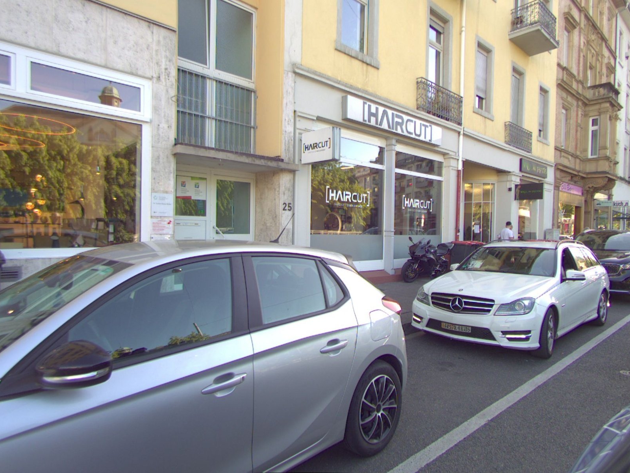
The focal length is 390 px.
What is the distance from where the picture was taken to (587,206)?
71.8 ft

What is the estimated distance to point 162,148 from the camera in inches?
237

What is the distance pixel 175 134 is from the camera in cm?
619

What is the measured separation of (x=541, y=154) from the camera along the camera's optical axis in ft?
55.1

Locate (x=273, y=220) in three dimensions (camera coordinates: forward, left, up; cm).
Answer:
(786, 84, 30)

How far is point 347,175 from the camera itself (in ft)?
53.1

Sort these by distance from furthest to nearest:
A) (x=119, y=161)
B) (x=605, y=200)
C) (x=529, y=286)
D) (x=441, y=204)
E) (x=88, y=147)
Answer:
(x=605, y=200)
(x=441, y=204)
(x=88, y=147)
(x=119, y=161)
(x=529, y=286)

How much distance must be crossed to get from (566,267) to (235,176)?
19.8ft

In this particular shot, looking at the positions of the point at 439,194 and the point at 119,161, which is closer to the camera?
the point at 119,161

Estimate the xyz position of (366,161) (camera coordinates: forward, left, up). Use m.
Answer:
(9.70, -1.25, 1.78)

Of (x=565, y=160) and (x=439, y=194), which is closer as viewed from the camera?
(x=439, y=194)

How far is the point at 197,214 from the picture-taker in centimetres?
737

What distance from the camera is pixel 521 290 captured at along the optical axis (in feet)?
16.3

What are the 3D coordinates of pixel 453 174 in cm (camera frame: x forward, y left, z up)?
(1221, -424, 186)

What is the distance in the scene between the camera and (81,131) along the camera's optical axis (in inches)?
367

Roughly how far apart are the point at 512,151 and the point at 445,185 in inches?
189

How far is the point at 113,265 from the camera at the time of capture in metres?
1.88

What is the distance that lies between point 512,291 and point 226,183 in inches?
259

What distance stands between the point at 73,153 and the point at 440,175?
34.5 ft

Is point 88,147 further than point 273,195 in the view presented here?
Yes

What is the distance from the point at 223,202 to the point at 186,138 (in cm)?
247

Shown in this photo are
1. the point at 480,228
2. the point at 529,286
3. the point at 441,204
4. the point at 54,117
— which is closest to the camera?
the point at 529,286

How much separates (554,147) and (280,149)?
1593 centimetres
